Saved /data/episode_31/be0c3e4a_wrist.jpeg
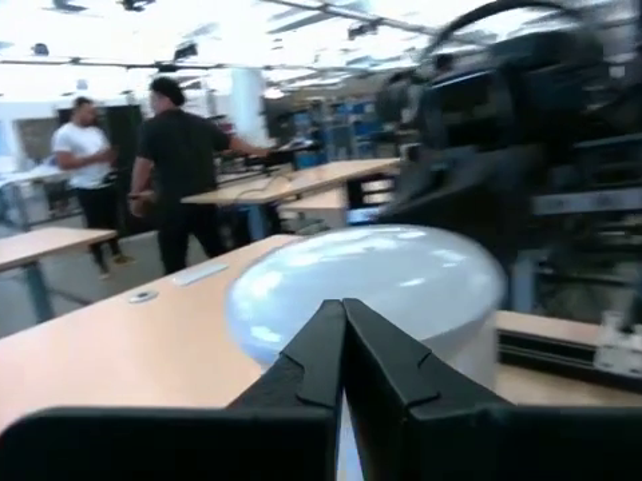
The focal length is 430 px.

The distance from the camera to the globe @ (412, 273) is 0.13m.
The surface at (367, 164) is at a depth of 3.47m.
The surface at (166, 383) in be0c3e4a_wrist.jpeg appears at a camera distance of 0.71m.
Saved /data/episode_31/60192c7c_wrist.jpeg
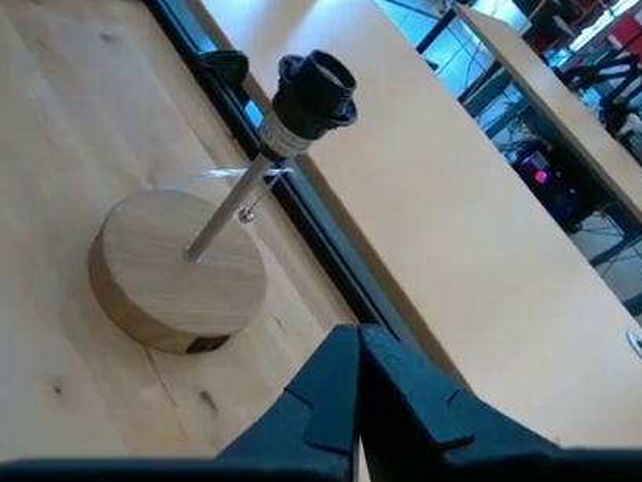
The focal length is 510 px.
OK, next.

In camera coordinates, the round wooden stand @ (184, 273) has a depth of 0.39m.
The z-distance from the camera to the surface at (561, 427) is 0.69m.
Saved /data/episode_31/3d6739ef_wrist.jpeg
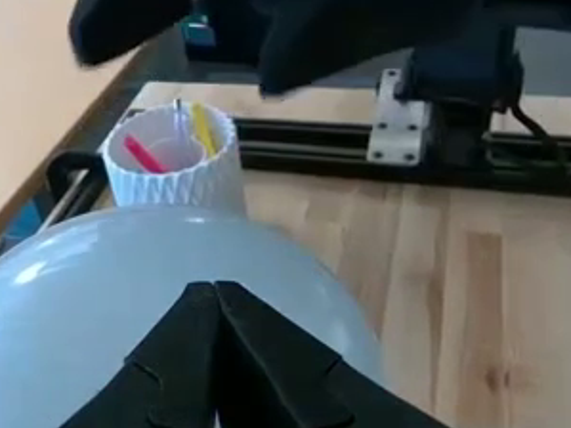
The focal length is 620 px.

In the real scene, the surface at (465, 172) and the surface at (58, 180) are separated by 0.42m, point to point.
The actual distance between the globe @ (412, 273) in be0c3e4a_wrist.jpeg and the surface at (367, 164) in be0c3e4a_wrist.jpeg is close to 3.41m.
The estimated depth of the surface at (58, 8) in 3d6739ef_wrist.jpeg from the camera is 1.12m.
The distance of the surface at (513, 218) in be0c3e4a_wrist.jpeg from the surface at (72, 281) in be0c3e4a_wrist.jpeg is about 4.02m.
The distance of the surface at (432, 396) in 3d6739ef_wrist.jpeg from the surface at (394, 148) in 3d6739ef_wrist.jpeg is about 0.27m.
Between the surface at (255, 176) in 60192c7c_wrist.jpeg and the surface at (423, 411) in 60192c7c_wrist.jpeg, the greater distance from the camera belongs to the surface at (255, 176) in 60192c7c_wrist.jpeg.
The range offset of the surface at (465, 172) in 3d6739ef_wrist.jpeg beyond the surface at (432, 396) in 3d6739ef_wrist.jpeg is 0.16m.
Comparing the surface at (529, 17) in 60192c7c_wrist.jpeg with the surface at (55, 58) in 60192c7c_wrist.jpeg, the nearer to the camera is the surface at (55, 58) in 60192c7c_wrist.jpeg.
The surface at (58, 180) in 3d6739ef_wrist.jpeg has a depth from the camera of 0.66m.
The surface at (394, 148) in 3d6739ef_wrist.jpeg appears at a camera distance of 0.65m.
